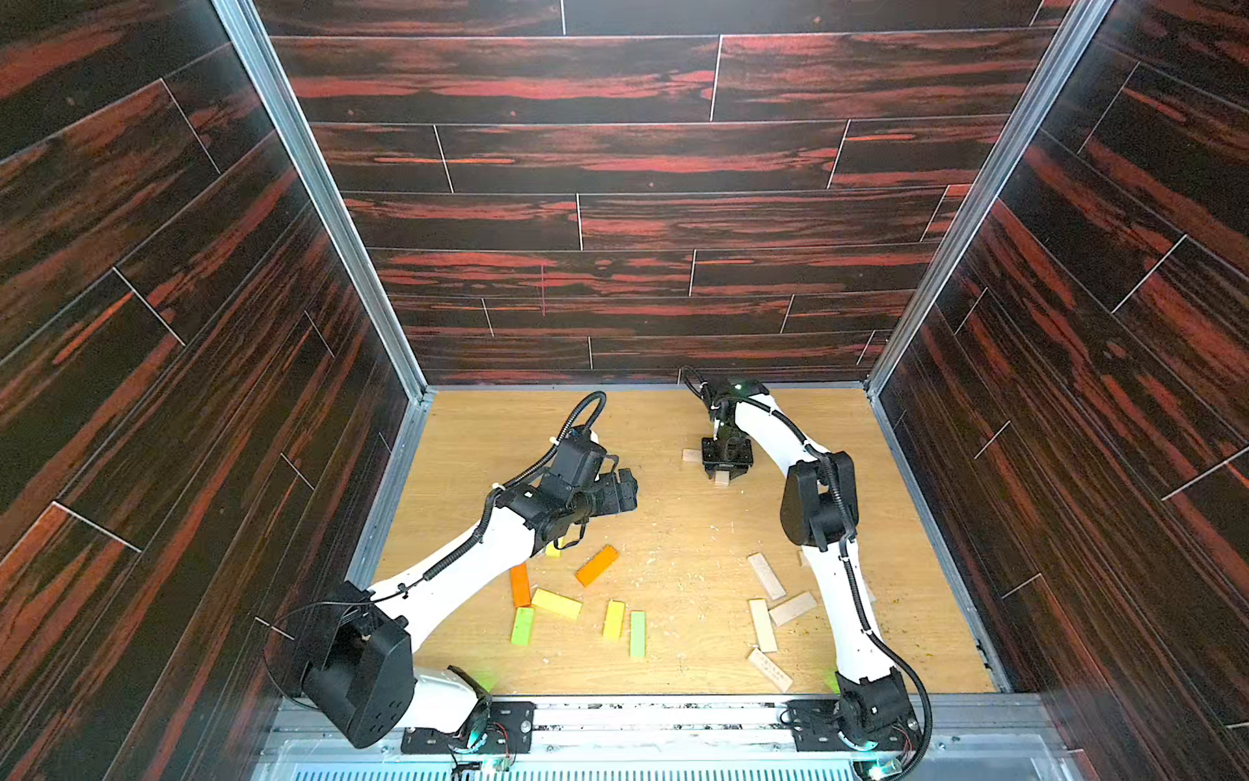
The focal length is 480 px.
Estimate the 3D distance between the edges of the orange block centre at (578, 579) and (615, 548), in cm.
9.1
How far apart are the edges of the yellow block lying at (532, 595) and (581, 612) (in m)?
0.094
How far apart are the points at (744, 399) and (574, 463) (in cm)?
32.5
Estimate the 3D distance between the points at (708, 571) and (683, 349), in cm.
51.1
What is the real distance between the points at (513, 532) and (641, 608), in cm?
41.4
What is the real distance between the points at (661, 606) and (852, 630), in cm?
32.9
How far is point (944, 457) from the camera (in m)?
0.987
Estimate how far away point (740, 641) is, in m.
0.837
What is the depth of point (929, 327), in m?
1.055
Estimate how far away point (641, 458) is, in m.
1.073
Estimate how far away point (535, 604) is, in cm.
87.2
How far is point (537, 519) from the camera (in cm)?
56.9
